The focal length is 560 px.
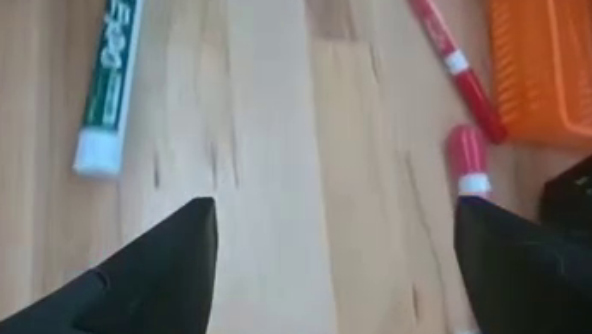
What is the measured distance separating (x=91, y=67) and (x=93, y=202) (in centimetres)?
6.0

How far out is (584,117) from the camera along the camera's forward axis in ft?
1.173

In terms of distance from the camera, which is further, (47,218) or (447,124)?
(447,124)

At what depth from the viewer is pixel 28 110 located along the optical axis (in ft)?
0.750

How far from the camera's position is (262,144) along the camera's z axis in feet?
0.882

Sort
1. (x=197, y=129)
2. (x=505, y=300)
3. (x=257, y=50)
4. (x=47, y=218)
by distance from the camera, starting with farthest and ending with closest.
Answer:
(x=257, y=50)
(x=197, y=129)
(x=47, y=218)
(x=505, y=300)

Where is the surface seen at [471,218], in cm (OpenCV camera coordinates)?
(3.1, 0.9, 10.0)

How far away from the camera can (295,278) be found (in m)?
0.262

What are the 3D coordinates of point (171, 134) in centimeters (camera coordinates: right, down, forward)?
(-5.7, -1.5, 25.2)

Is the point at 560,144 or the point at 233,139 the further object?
the point at 560,144

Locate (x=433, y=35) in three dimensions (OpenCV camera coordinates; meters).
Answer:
(0.080, -0.077, 0.321)

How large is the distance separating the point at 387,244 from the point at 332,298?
4.1 cm

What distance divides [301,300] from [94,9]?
16.4 centimetres

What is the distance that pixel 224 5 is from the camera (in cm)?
27.6

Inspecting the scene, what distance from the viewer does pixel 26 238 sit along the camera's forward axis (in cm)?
22.0

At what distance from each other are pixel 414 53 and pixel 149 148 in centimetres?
16.2

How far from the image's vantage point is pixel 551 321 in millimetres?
77

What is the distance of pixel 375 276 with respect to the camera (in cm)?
27.9

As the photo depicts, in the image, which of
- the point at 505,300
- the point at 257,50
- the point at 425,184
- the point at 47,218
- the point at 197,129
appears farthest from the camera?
the point at 425,184

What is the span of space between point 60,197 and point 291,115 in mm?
114

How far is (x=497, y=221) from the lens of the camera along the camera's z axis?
93mm

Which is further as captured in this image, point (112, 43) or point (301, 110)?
point (301, 110)

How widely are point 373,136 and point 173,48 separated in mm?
113
